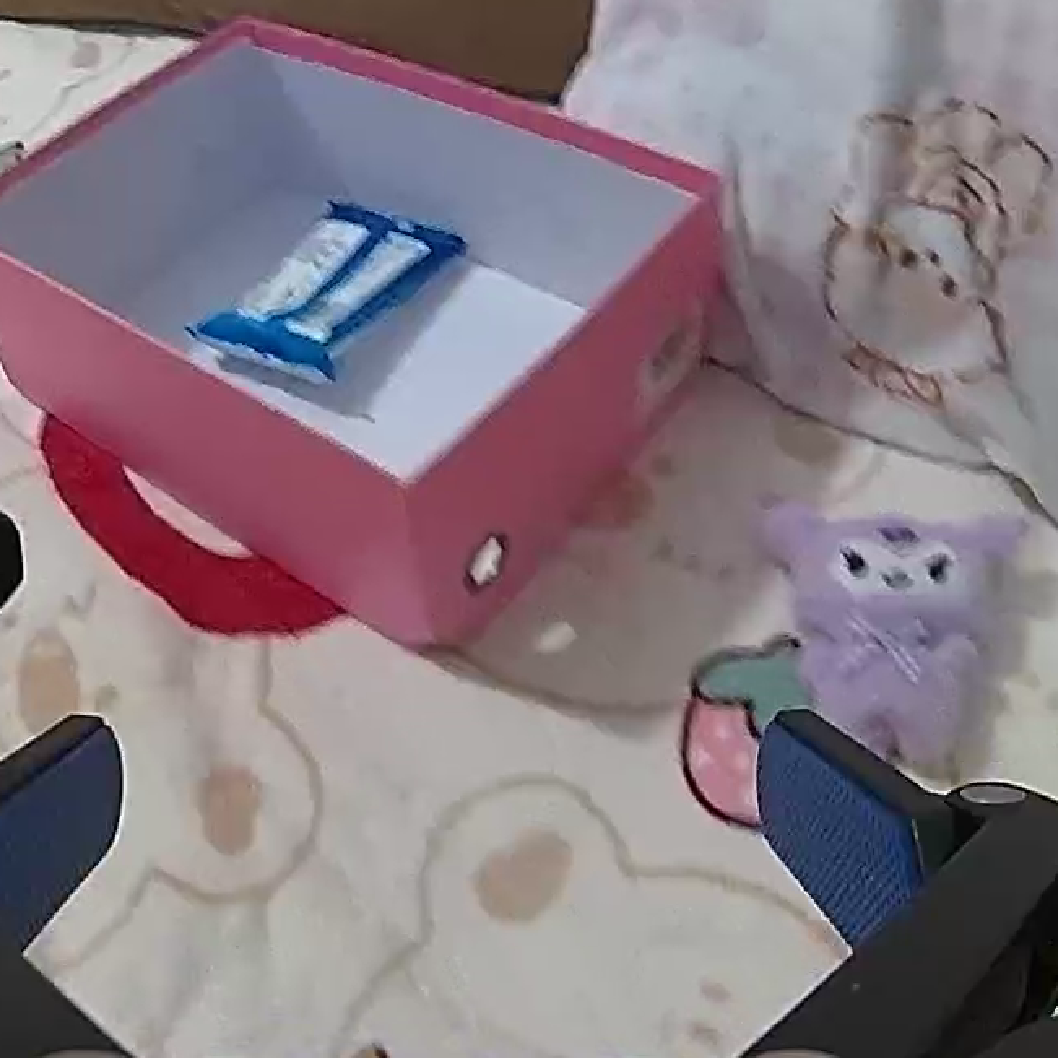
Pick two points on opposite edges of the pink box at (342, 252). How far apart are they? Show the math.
True span ≈ 23.4 cm
Endpoints: (183, 505), (452, 80)
Apparent span = √((452 − 183)² + (505 − 80)²) = 503 px
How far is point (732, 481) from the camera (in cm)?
50.8
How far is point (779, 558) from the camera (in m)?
0.462
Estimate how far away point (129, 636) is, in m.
0.472
